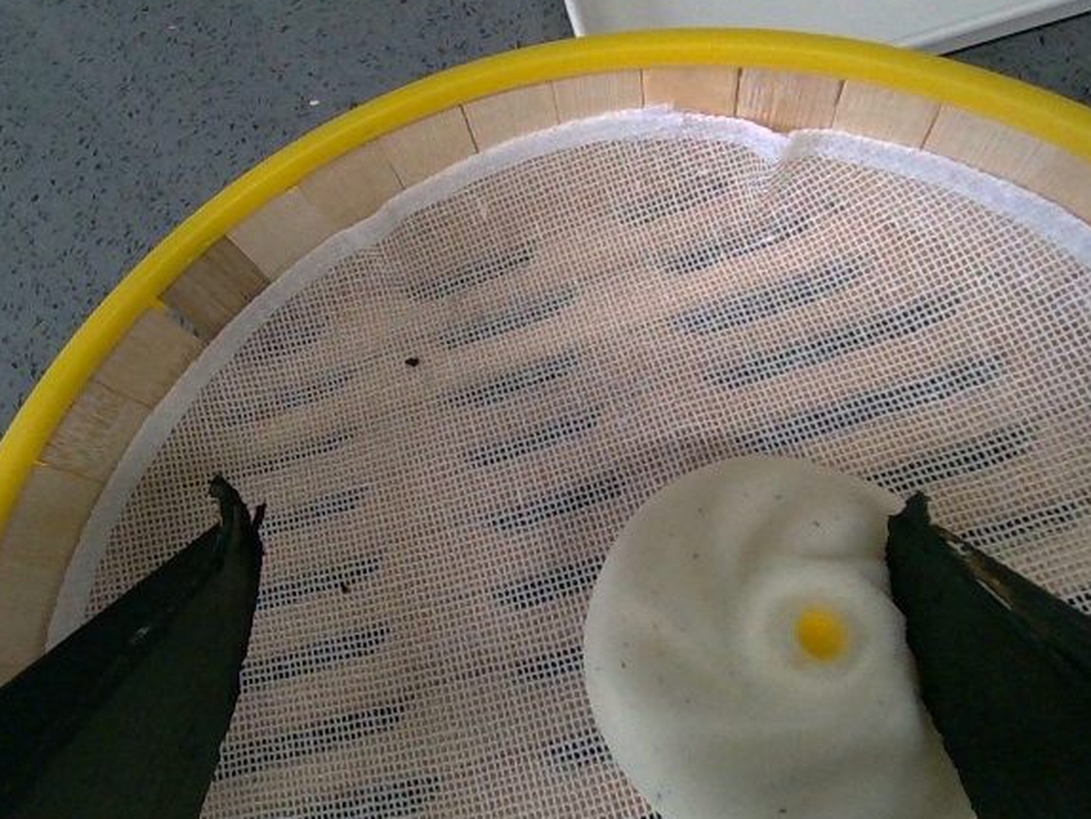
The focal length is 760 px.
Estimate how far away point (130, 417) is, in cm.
14.8
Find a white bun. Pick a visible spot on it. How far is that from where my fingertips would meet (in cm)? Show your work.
Where the fingertips would meet: pixel (565, 539), depth ≈ 10.2 cm
White bun: pixel (755, 675), depth ≈ 9.2 cm
Ahead = object depth - fingertip depth = 9.2 - 10.2 = -1.0 cm
Right of the fingertips ≈ 2.2 cm
Down from the fingertips ≈ 1.5 cm
Distance = √(ahead² + right² + down²) = √((-1.0)² + 2.2² + 1.5²) = 2.8 cm
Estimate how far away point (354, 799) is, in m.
0.129
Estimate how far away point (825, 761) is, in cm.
8.9
